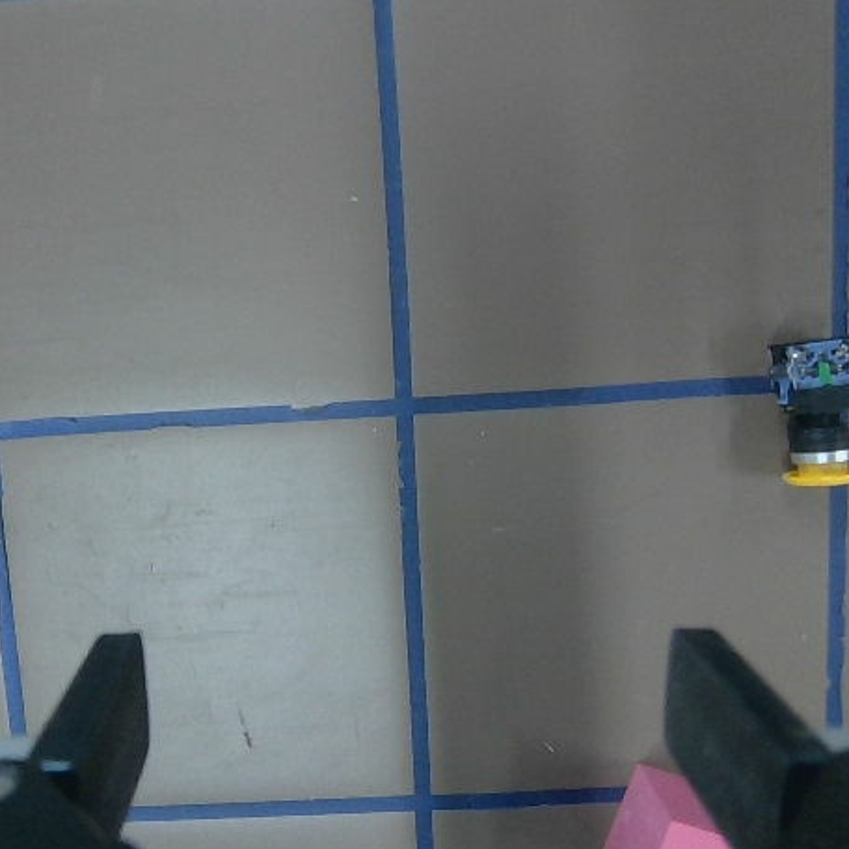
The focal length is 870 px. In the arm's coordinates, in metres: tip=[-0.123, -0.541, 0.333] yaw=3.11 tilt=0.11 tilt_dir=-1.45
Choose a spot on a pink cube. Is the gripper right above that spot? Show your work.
Pink cube: pixel (665, 842)
Where the gripper would land: (387, 448)
Offset right in the image ≈ 0.140 m
Offset up in the image ≈ -0.200 m
Image right, in the arm's axes = (cos(yaw), sin(yaw)) = (cos(3.11), sin(3.11)) = (-1.000, 0.032)
Image up, in the arm's axes = (-sin(yaw), cos(yaw)) = (-0.032, -1.000)
Move = offset right * image right + offset up * image up = 0.140 * (-1.000, 0.032) + (-0.200) * (-0.032, -1.000) = (-0.134, 0.204) m
Goal = tip + move = (-0.123, -0.541) + (-0.134, 0.204) = (-0.257, -0.337) m
Distance to move = sqrt((-0.134)^2 + 0.204^2) = 0.244 m
Lined up (within 0.02 m)? 0.244 >= 0.02, so no
